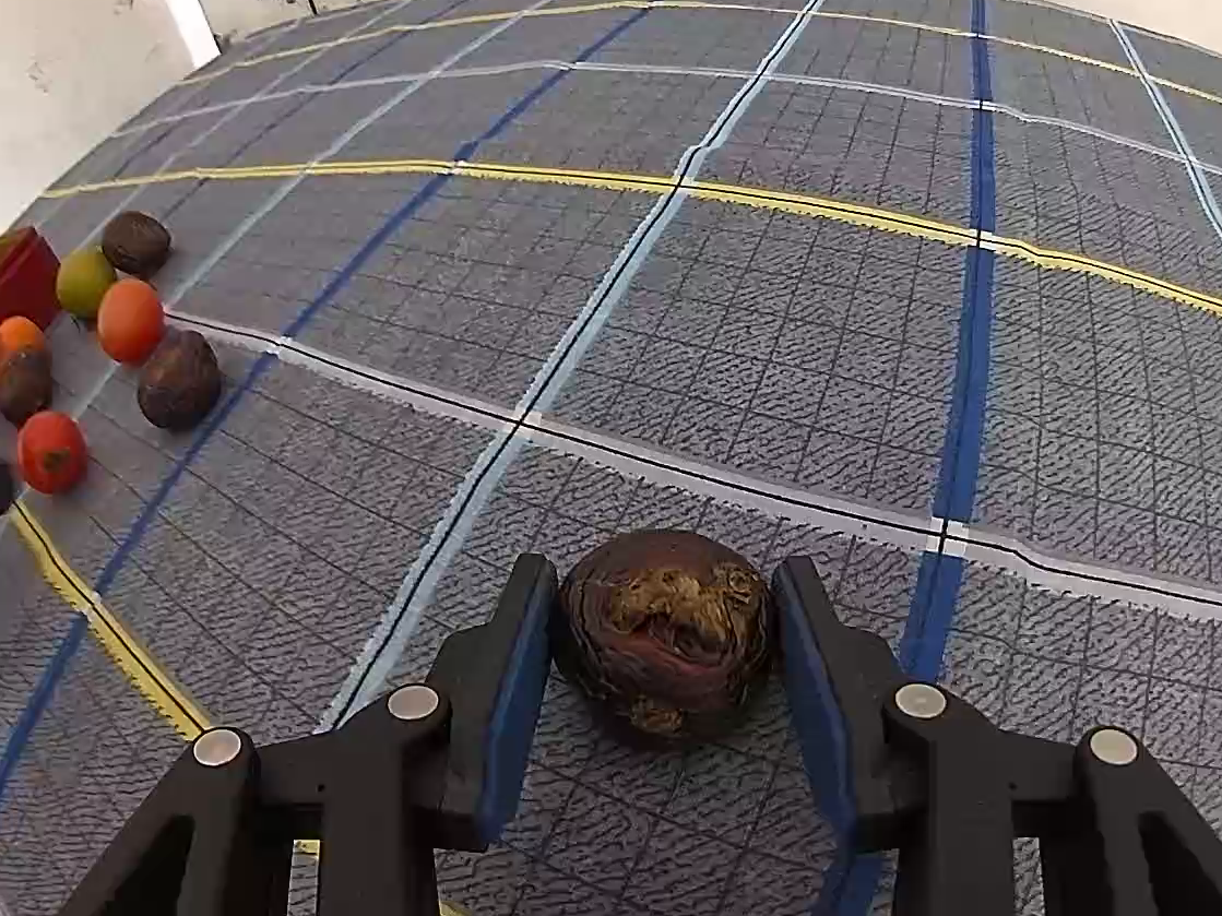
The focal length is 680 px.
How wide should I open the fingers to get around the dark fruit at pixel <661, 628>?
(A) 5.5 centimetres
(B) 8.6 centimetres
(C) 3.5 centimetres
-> C
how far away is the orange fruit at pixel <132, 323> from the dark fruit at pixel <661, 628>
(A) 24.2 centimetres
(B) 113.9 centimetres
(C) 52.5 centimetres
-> A
